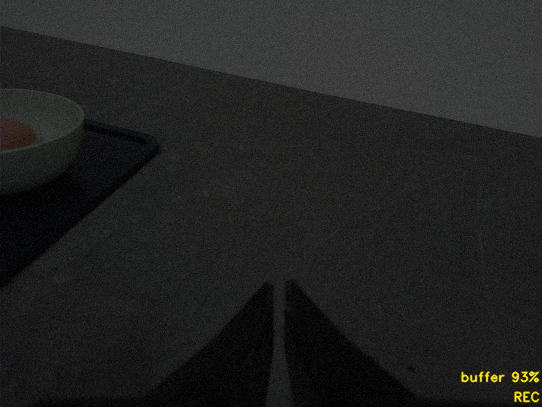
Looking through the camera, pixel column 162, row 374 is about two hundred seventeen millimetres away.
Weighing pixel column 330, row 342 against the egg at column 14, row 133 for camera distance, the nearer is pixel column 330, row 342.
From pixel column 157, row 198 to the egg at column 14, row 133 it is one hundred twenty-five millimetres.
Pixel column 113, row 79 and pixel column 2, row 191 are three hundred sixty millimetres apart.
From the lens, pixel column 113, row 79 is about five hundred ninety-four millimetres away.
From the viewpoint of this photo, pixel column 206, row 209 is three hundred fifty-two millimetres away.
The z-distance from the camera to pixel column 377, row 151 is five hundred twenty-three millimetres.
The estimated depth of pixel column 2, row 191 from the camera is two hundred eighty-eight millimetres.
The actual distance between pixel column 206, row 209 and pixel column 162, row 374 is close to one hundred sixty-two millimetres.
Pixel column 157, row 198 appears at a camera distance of three hundred fifty-four millimetres.
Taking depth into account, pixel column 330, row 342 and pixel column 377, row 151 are four hundred sixty-six millimetres apart.
